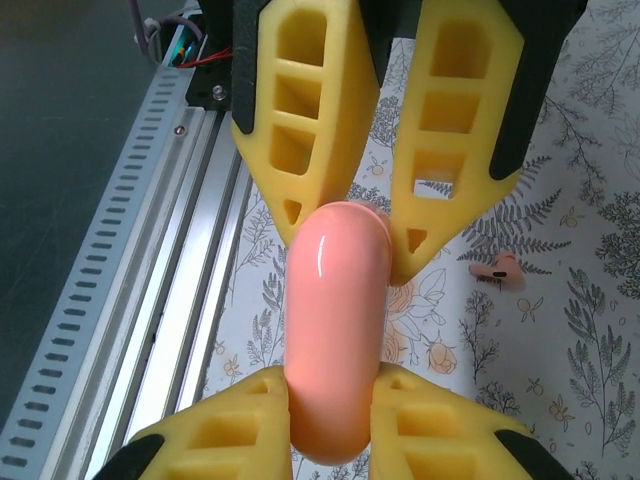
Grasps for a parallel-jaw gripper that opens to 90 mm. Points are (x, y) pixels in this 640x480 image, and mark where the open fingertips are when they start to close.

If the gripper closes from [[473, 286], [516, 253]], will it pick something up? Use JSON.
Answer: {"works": true}

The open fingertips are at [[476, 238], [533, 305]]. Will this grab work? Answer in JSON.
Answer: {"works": true}

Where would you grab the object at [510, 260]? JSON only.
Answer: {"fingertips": [[489, 292], [504, 246]]}

